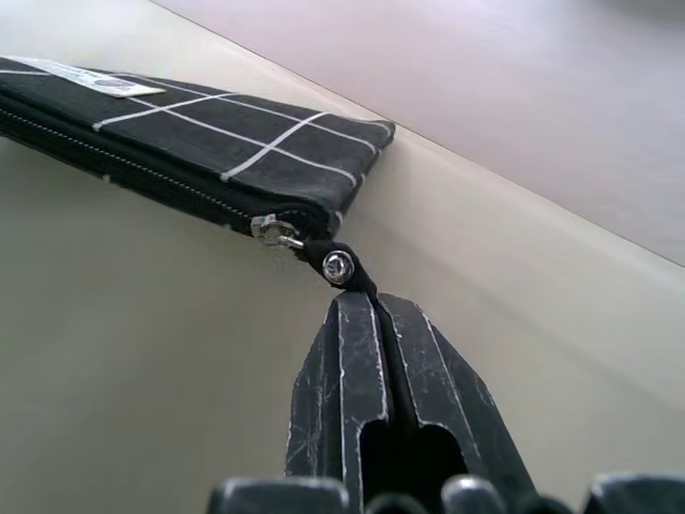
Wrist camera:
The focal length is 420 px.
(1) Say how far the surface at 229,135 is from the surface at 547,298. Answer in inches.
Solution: Approximately 5.2 in.
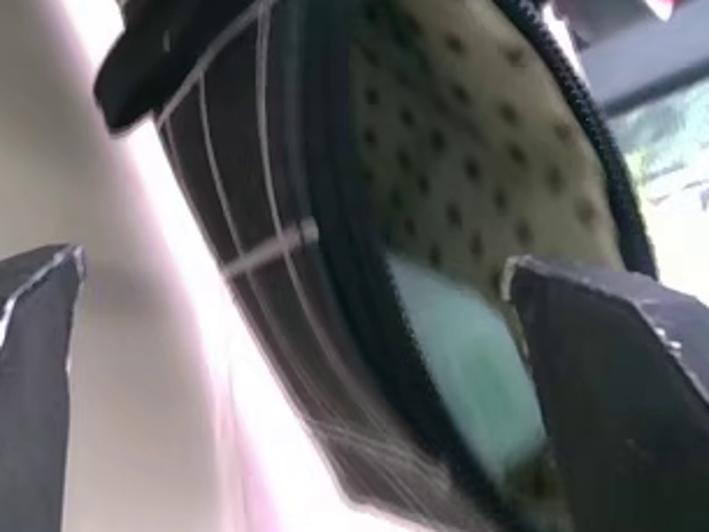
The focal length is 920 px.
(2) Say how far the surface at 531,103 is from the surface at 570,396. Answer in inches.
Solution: Approximately 2.8 in.
